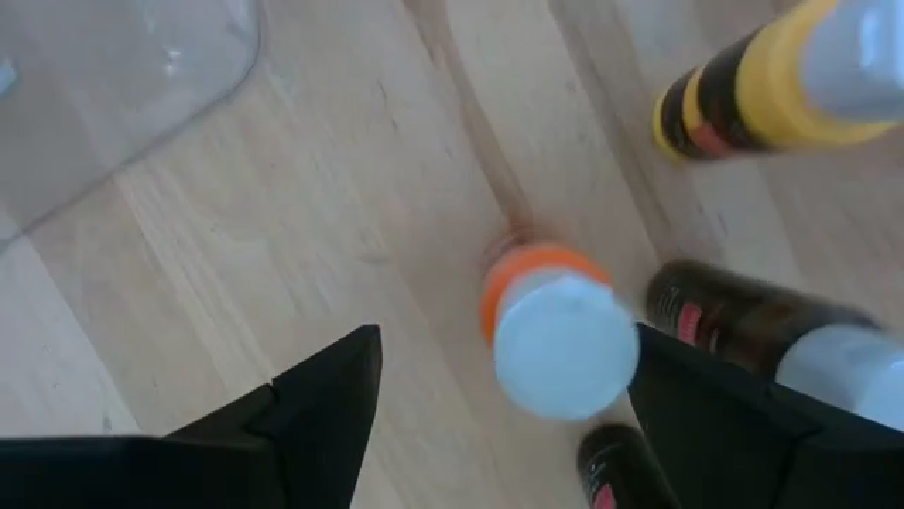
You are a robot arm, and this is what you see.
how much to move the arm left or right and up or down so it lines up with the bottle @ x=560, y=330
0.9 centimeters to the right and 1.4 centimeters up
